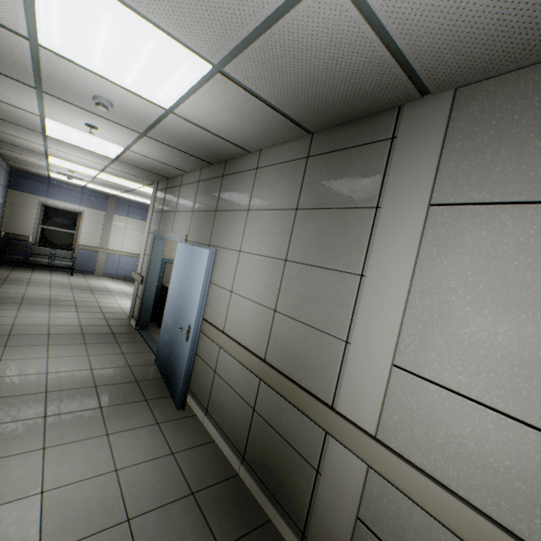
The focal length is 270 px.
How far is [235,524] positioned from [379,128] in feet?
10.5

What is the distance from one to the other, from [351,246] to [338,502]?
174cm

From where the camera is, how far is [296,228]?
2.49 metres

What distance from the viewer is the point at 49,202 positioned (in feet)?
32.1

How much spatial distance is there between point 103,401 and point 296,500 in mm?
2519

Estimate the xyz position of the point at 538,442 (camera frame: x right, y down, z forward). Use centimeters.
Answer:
(116, 74, 117)

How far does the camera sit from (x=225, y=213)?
140 inches

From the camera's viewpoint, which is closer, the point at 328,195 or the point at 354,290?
the point at 354,290

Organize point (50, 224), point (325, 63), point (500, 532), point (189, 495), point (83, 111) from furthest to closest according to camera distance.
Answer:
point (50, 224)
point (83, 111)
point (189, 495)
point (325, 63)
point (500, 532)

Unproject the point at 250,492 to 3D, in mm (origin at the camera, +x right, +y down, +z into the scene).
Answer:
(-179, 1996, 2434)

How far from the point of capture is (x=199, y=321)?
3332 mm

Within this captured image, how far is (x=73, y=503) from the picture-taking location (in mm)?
2021

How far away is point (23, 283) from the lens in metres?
7.59

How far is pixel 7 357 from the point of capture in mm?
3750

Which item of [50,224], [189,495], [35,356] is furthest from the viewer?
[50,224]

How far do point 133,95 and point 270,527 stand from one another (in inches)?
152

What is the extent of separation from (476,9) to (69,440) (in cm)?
415

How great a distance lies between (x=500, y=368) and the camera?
1294mm

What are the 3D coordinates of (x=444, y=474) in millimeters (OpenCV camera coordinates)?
(901, 1059, 1403)

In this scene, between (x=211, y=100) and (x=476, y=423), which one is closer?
(x=476, y=423)

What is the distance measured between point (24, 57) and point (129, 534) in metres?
3.75

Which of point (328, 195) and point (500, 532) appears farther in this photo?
point (328, 195)

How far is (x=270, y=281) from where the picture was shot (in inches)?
105
